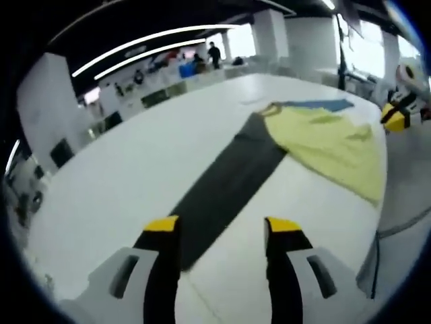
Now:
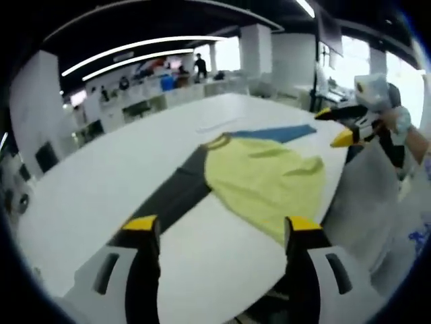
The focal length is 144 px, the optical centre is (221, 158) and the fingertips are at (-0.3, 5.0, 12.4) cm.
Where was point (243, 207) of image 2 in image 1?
[324, 166]
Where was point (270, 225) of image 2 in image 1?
[353, 182]
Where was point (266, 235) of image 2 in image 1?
[352, 192]
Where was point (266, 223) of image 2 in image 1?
[348, 181]
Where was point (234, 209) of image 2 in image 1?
[316, 168]
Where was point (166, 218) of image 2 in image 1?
[247, 181]
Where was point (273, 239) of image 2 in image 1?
[361, 197]
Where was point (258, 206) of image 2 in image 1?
[336, 166]
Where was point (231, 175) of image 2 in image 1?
[300, 138]
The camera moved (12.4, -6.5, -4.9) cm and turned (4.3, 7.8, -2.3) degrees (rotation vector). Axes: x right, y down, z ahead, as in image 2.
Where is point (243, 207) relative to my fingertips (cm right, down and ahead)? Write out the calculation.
Match in image 1: (324, 166)
Lens distortion: too large to triangulate
Estimated depth ≈ 30.6 cm
Right of the camera ≈ 5.0 cm
Down from the camera ≈ 11.0 cm
Offset = (right, down, depth) - fingertips = (5.0, 11.0, 30.6) - (-0.3, 5.0, 12.4) = (5.3, 6.0, 18.2) cm
If I closed now, would that point be between the fingertips? no
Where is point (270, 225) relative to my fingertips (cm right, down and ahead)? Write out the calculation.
Match in image 1: (353, 182)
Lens distortion: too large to triangulate
Estimated depth ≈ 26.1 cm
Right of the camera ≈ 10.1 cm
Down from the camera ≈ 13.7 cm
Offset = (right, down, depth) - fingertips = (10.1, 13.7, 26.1) - (-0.3, 5.0, 12.4) = (10.4, 8.7, 13.7) cm
If I closed now, would that point be between the fingertips? no
